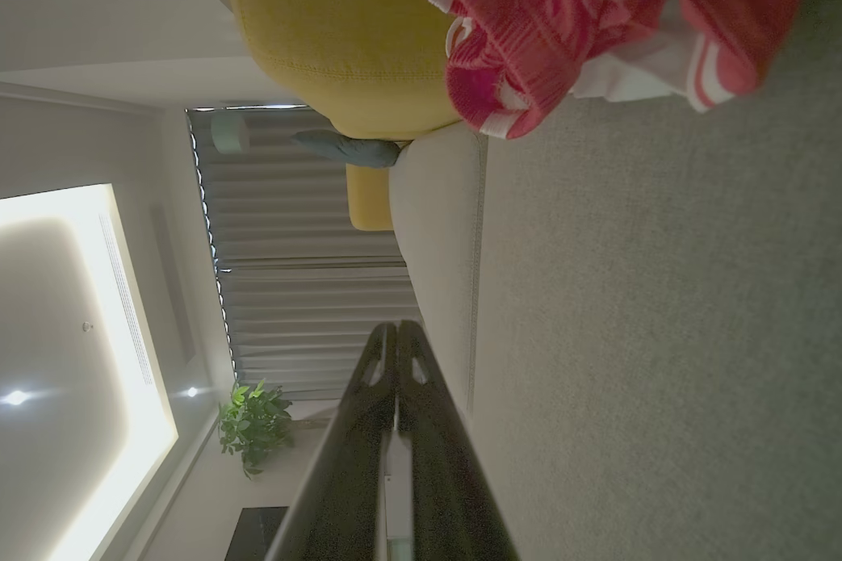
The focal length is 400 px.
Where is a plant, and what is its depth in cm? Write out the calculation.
Position in the image: (254, 418)
Edges: (223, 450), (282, 397)
Span in the image = sqrt((282 - 223)^2 + (450 - 397)^2) = 79 px
Actual span: about 67.6 cm
Distance = focal length * actual span / span in the image = 400 * 67.6 / 79 = 342.3 cm
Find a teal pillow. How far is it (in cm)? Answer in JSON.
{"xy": [358, 152], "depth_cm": 179.9}
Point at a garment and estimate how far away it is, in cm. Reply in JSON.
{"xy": [542, 25], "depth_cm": 12.7}
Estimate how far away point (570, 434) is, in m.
0.230
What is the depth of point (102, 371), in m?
2.672
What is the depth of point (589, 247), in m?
0.201
